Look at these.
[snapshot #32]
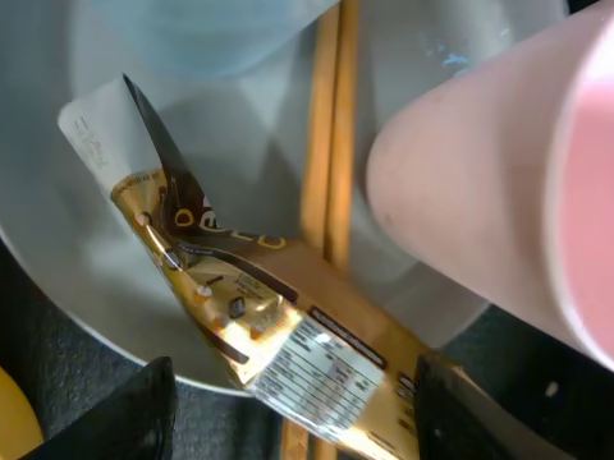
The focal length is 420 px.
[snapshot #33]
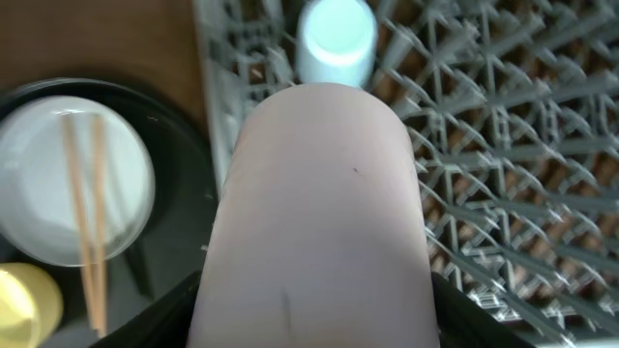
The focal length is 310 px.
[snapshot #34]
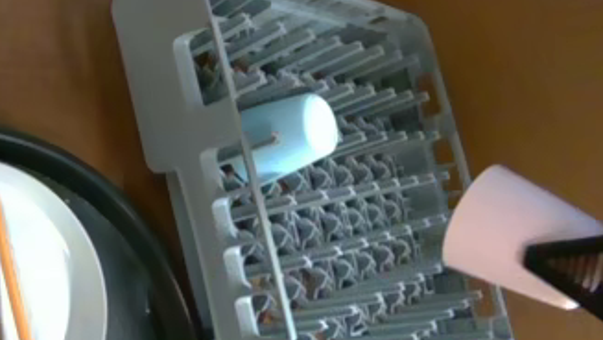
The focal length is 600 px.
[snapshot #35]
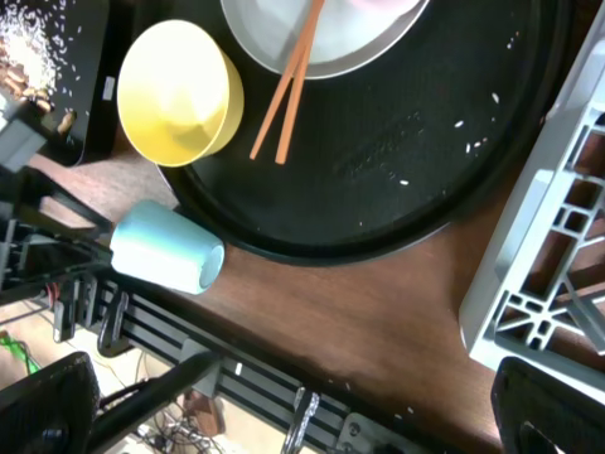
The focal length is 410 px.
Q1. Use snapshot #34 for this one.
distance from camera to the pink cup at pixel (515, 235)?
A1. 40.8 cm.

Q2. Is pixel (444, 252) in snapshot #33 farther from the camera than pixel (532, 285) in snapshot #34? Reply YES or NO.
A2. NO.

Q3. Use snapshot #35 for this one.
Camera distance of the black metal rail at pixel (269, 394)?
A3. 38.1 cm.

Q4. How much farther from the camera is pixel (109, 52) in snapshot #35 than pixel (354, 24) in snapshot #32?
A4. 24.9 cm.

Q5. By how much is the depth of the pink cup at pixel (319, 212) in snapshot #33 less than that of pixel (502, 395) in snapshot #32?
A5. 11.2 cm.

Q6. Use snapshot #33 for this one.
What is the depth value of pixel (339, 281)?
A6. 6.3 cm.

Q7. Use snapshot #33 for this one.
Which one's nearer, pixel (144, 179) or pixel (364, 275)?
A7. Pixel (364, 275).

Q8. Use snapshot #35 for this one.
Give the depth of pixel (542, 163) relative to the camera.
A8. 23.7 cm.

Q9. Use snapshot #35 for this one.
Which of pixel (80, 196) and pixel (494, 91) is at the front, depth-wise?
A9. Pixel (494, 91).

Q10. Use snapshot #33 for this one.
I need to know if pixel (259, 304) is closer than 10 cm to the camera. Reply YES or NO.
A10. YES.

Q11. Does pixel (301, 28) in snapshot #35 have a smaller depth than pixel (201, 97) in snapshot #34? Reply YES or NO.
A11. YES.

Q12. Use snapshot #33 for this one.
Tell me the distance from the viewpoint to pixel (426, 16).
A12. 33.4 cm.

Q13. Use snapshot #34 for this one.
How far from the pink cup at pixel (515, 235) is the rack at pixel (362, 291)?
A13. 31.1 cm.

